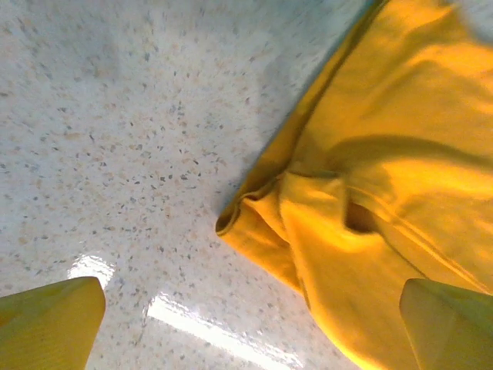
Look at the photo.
**Question:** Current distance from fingertips to the shirt at (254, 220)? Use cm. Reply in plain English.
**Answer:** It measures 7.9 cm.

